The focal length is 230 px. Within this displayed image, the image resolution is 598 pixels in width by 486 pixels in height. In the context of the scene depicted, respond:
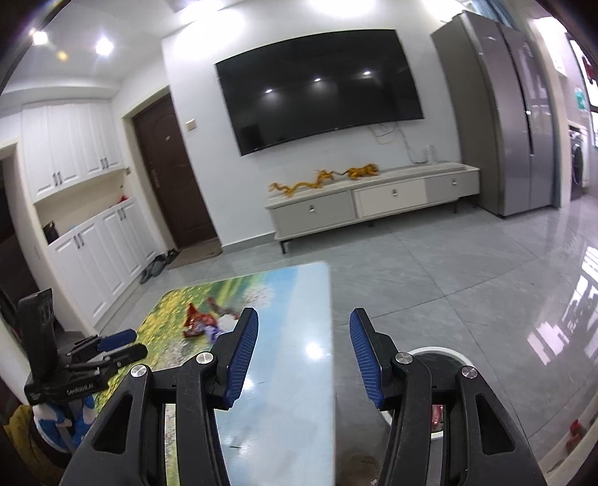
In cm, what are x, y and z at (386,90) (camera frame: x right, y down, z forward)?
(66.0, -131.4, 141.1)

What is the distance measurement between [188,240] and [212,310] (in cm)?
265.7

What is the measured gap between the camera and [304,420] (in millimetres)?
258

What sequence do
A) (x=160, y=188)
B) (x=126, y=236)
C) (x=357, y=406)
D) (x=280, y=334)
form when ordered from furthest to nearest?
(x=160, y=188) > (x=126, y=236) > (x=357, y=406) > (x=280, y=334)

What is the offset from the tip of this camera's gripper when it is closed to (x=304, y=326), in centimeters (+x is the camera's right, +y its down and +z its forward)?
(0.0, 10.1, 30.1)

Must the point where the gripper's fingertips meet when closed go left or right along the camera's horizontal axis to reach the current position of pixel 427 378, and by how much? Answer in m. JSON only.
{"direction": "right", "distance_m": 0.042}

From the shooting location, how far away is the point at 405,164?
1.759 metres

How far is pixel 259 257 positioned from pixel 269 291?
1369mm

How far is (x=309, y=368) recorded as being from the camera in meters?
0.339

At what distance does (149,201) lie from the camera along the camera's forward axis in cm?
238.5

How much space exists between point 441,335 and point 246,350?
94.6 cm

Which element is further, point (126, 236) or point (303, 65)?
point (126, 236)

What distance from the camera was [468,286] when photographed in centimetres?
94.5

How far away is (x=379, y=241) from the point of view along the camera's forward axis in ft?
5.242

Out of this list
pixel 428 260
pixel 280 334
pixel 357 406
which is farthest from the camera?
pixel 428 260

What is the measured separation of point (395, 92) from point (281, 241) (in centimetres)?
156.1

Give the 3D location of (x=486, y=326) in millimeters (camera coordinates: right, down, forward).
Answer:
(770, 300, 708)

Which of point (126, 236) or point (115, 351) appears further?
point (126, 236)

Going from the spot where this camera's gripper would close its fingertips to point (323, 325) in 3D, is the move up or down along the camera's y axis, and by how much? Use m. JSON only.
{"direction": "down", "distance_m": 0.095}

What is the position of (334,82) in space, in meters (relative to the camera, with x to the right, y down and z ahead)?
(0.237, -1.330, 1.401)

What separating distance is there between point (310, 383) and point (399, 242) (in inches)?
54.80

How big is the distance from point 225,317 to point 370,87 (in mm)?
1871

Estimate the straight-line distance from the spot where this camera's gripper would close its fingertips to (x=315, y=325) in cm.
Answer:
31.0

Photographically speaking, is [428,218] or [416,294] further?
[428,218]

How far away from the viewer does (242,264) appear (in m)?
1.882

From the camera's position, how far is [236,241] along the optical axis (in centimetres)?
213.1

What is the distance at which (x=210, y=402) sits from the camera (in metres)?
0.061
